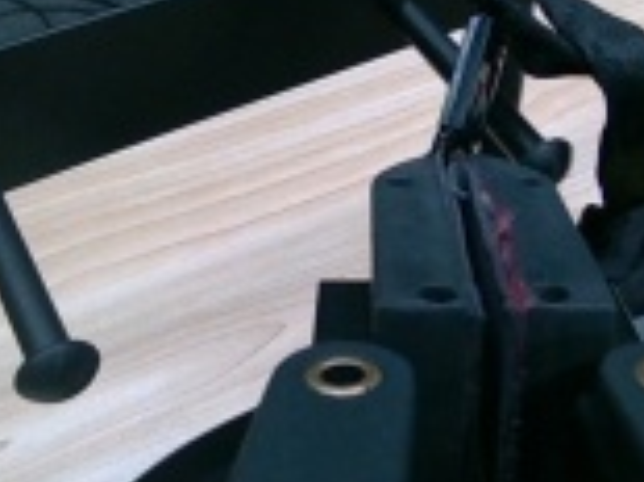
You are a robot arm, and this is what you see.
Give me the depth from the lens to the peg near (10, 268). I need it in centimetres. 10.4 cm
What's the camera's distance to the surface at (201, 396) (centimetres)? 30.5 cm
